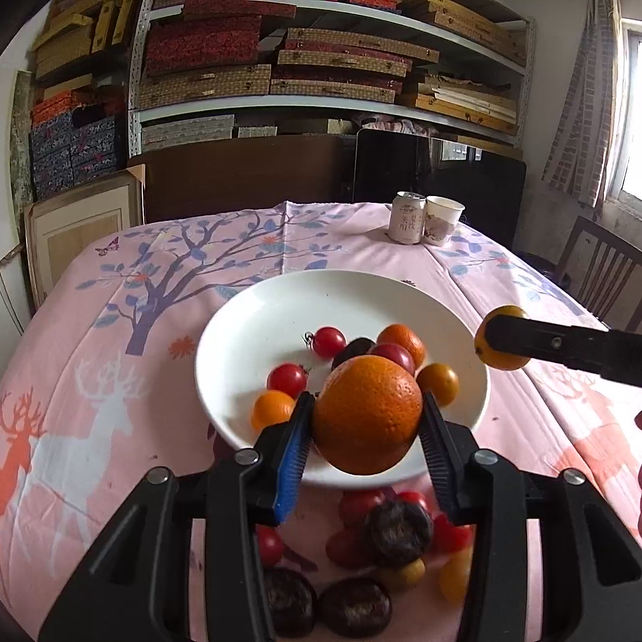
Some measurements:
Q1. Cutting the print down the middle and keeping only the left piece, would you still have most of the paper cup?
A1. no

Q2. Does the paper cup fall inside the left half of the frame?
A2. no

